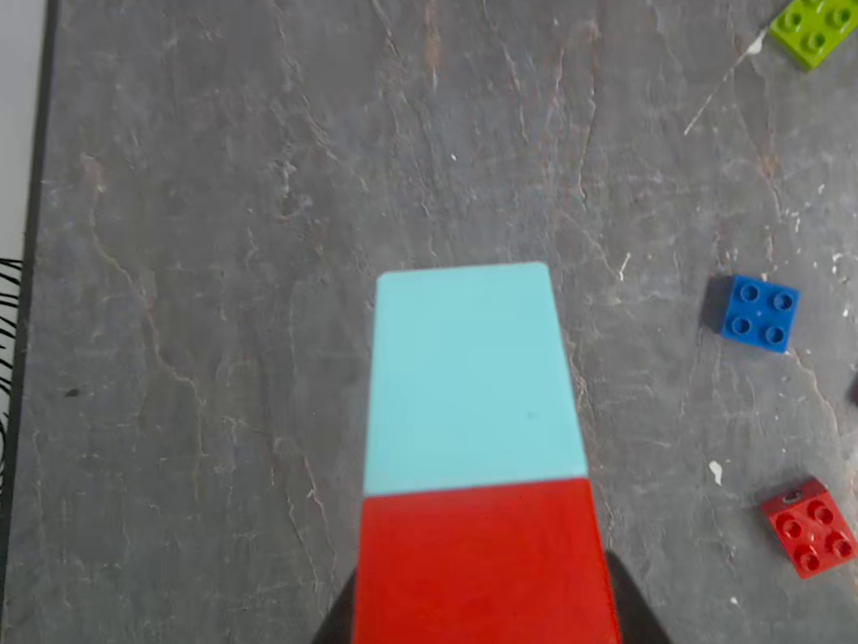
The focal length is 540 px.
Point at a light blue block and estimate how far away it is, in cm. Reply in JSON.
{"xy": [473, 419], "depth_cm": 8.0}
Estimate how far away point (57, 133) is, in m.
0.43
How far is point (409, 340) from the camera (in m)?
0.09
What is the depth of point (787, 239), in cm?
29.4
